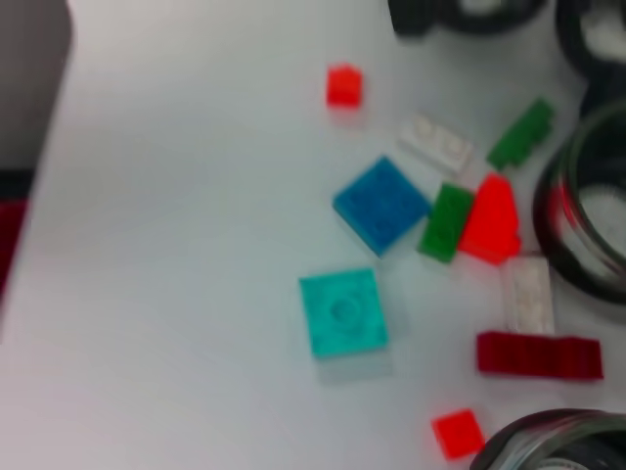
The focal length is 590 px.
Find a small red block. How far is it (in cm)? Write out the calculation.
Pixel: (457, 430)
Edge pixels: (439, 441), (479, 428)
Apparent size = sqrt((479 - 439)**2 + (441 - 428)**2) = 42 px
Real size ~ 1.5 cm
Distance = focal length * real size / apparent size = 590 * 1.5 / 42 = 21.1 cm
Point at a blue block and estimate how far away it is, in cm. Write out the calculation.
Pixel: (381, 205)
Edge pixels: (354, 230), (408, 181)
Apparent size = sqrt((408 - 354)**2 + (230 - 181)**2) = 73 px
Real size ~ 3.0 cm
Distance = focal length * real size / apparent size = 590 * 3.0 / 73 = 24.2 cm
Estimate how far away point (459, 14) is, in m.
0.25
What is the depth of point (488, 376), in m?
0.23
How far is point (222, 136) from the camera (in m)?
0.26
